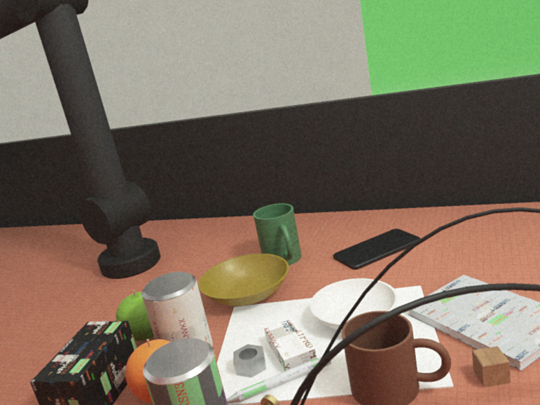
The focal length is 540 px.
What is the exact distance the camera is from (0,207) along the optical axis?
151.1 centimetres

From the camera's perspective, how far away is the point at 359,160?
3.645 ft

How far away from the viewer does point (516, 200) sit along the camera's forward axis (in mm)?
1037

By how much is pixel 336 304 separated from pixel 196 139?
59.0cm

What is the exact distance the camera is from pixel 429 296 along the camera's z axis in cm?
41.5

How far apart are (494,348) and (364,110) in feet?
1.934

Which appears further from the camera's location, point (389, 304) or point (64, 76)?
point (64, 76)

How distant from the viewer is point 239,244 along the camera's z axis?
42.40 inches

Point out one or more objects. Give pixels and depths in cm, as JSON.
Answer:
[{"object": "nut", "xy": [249, 360], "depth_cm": 67.0}, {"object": "box", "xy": [289, 344], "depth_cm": 68.5}, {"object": "phone", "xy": [375, 249], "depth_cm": 92.7}, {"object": "can", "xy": [176, 307], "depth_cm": 68.9}]

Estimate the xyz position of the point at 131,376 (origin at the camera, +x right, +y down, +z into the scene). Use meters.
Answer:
(-0.164, 0.206, 0.636)

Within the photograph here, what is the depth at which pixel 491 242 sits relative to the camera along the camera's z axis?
35.06 inches

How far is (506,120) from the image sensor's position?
38.97 inches

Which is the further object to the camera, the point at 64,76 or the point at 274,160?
the point at 274,160

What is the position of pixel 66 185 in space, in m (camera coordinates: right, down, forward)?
(-0.530, -0.045, 1.400)

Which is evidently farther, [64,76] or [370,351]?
[64,76]

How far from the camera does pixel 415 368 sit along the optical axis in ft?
1.906

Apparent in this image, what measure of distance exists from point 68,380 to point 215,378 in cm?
18.9

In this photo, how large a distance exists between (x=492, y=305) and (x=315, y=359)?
0.800 ft
